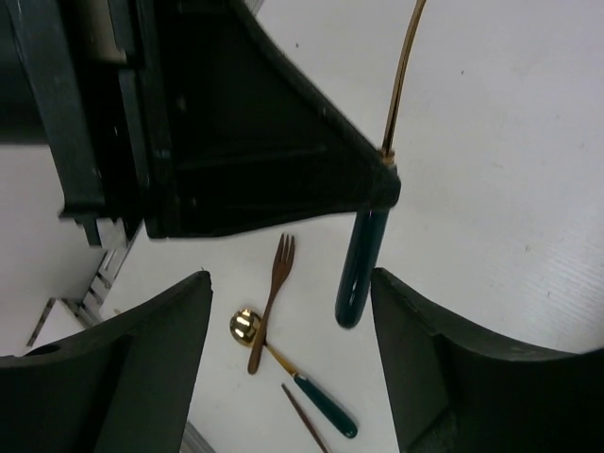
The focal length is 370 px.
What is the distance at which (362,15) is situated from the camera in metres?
0.453

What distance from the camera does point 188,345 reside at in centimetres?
11.7

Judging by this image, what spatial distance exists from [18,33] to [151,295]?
48.9 centimetres

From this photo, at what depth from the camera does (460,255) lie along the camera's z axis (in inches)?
13.72

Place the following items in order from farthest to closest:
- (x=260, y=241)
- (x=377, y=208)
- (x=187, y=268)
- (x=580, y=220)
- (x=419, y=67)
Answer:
(x=187, y=268) → (x=260, y=241) → (x=419, y=67) → (x=580, y=220) → (x=377, y=208)

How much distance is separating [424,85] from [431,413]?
0.388 metres

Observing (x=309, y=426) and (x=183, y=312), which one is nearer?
(x=183, y=312)

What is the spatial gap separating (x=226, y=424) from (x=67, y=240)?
41.0 cm

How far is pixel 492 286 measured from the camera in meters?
0.331

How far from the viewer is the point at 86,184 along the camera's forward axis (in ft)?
0.315

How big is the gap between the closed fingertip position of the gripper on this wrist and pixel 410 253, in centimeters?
24.8

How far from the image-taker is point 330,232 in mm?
415

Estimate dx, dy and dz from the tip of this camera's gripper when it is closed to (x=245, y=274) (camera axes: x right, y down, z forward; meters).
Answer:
(-0.066, 0.036, 0.307)

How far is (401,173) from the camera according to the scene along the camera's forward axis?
0.391m

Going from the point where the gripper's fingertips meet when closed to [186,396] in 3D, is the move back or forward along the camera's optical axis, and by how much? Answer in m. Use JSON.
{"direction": "back", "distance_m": 0.034}

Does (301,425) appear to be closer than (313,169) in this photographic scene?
No

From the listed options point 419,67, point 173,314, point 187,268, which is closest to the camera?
point 173,314

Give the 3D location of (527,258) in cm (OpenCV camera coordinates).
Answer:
(19.5, 2.5, 32.2)

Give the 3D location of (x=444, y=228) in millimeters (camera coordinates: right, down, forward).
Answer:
(136, 0, 360)

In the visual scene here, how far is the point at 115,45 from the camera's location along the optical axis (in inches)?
3.46

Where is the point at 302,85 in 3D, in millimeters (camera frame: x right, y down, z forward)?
(0, -42, 108)

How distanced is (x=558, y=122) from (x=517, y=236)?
11.0 centimetres

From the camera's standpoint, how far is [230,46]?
100mm

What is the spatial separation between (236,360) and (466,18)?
0.457 meters

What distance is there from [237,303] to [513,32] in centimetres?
41.6

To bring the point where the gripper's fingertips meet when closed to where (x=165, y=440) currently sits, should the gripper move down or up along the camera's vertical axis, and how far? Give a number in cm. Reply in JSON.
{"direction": "down", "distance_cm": 3.7}

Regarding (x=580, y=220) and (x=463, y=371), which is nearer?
(x=463, y=371)
